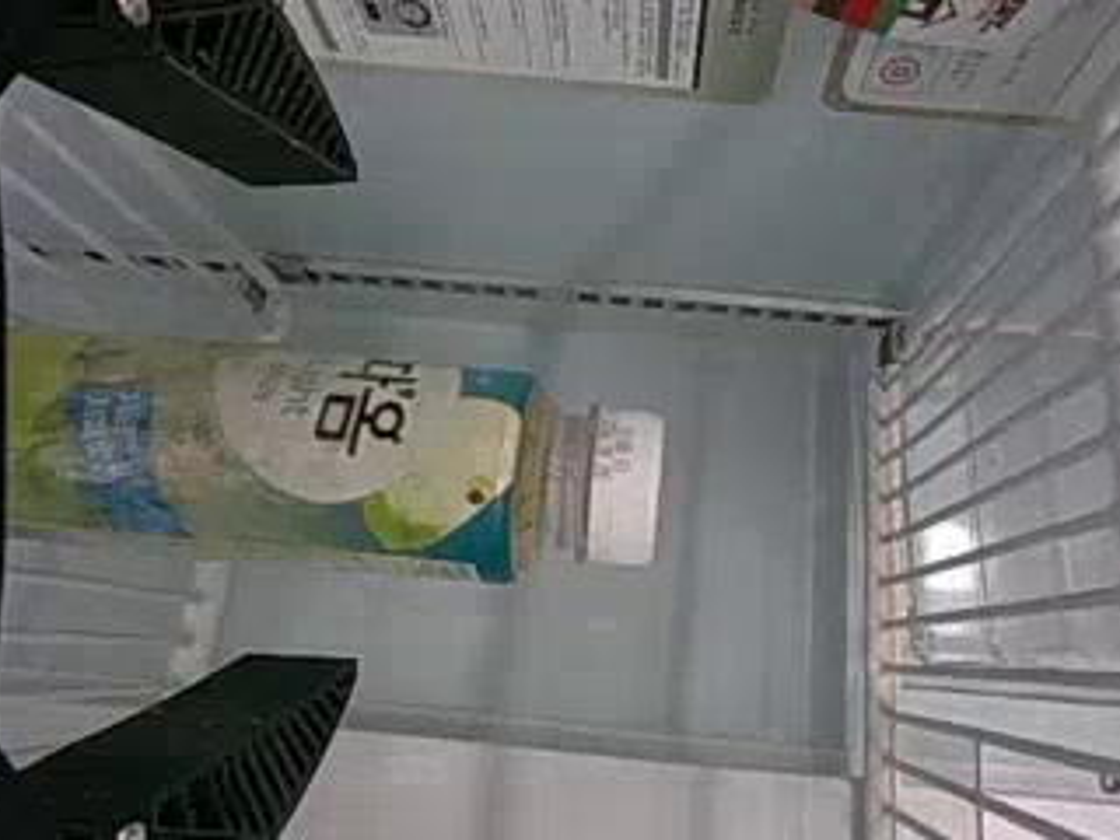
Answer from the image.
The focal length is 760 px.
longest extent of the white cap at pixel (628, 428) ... 37 millimeters.
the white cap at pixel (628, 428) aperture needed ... 17 millimeters.
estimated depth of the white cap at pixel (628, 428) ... 189 millimeters.
